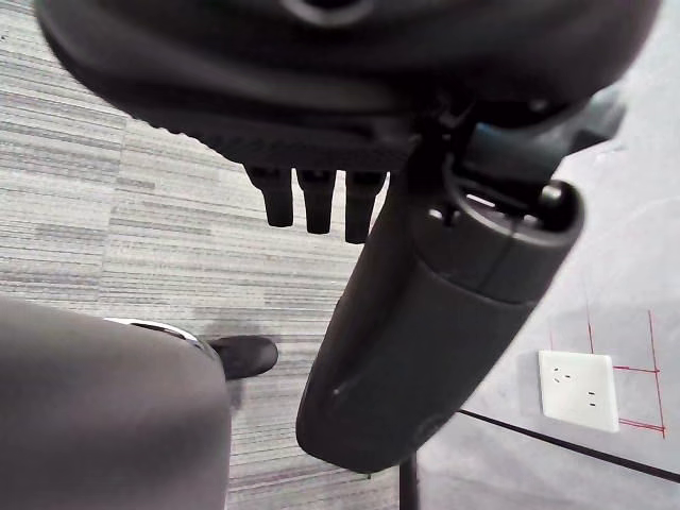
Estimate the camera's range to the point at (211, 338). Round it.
23 in.
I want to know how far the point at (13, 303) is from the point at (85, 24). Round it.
roughly 6 in
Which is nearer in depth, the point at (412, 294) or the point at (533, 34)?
The point at (533, 34) is nearer the lens.
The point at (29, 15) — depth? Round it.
22 in or so.
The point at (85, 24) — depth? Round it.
I'd estimate 2 in.
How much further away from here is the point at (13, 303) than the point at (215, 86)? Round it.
3 in behind.
